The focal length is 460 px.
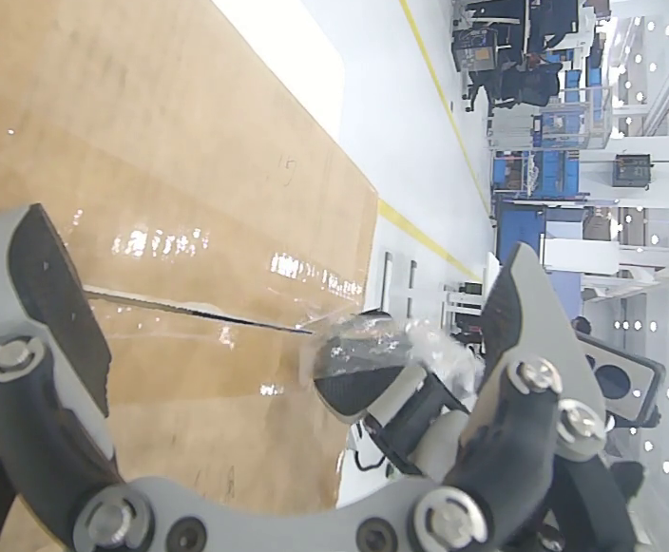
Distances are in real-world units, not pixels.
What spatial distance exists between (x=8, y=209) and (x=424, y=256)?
4.07 m

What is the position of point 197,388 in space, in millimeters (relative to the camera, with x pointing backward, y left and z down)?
(-173, 52, 42)

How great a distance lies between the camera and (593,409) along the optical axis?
0.09 meters

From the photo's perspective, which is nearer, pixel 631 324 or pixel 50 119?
pixel 50 119

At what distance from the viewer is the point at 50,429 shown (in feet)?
0.23

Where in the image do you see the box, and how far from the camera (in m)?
(93,88), 0.114 m

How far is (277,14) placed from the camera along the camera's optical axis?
50.5 centimetres

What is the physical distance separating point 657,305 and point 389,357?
9.24m

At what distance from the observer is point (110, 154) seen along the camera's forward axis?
122 mm

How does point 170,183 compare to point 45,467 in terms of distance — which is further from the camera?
point 170,183

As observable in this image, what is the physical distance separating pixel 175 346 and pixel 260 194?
0.07m

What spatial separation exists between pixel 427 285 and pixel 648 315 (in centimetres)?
567.6

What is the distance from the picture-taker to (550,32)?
4.75m

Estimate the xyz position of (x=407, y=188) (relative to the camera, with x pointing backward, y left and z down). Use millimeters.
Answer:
(-3498, -555, -671)

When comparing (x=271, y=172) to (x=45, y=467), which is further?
(x=271, y=172)

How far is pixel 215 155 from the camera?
0.17 meters

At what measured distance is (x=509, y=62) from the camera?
17.696 ft

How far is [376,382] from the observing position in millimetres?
263
